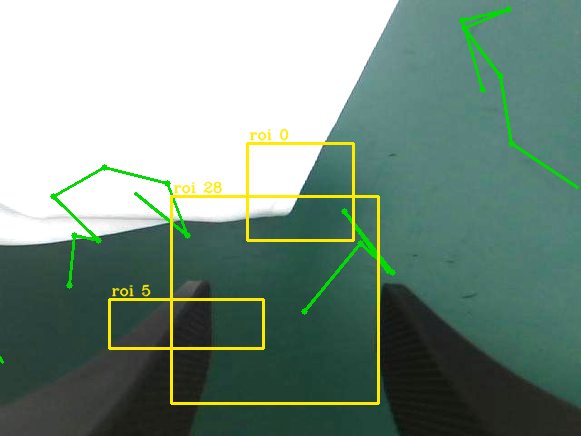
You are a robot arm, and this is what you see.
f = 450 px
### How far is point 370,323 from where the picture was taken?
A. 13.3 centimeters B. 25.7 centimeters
B. 25.7 centimeters

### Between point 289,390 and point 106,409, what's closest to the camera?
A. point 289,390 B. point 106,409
B. point 106,409

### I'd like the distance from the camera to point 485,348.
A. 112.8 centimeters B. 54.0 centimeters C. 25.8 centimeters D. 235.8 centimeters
C. 25.8 centimeters

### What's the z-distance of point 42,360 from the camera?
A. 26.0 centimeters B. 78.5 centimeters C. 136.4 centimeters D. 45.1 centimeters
A. 26.0 centimeters

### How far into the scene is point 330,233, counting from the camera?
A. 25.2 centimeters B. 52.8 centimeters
A. 25.2 centimeters

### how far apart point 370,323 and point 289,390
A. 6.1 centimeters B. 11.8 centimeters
A. 6.1 centimeters

